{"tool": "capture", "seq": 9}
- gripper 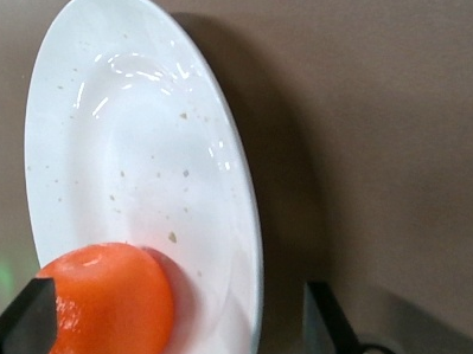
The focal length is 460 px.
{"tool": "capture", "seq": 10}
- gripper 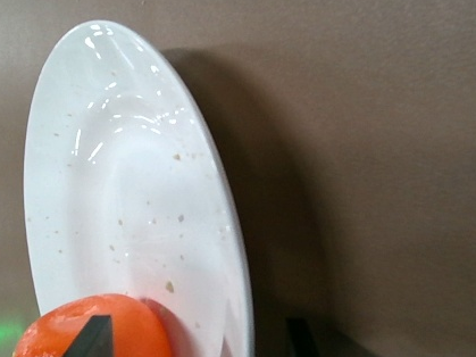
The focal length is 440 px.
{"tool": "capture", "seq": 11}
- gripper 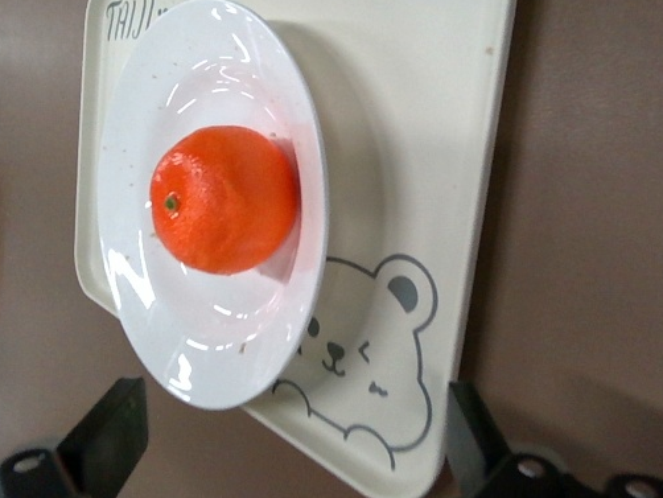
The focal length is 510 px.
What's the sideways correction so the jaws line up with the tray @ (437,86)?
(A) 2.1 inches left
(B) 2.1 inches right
(B)
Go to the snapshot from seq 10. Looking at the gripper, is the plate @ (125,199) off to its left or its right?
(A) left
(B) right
(A)
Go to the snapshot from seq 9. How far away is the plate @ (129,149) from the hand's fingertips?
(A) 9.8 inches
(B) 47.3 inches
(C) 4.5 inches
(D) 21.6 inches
(C)
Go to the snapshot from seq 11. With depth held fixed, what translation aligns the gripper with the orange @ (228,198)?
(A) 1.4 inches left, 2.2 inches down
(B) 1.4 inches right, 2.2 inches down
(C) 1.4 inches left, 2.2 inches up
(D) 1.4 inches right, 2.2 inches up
(C)
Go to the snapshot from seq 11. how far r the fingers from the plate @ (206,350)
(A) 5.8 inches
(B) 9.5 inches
(A)
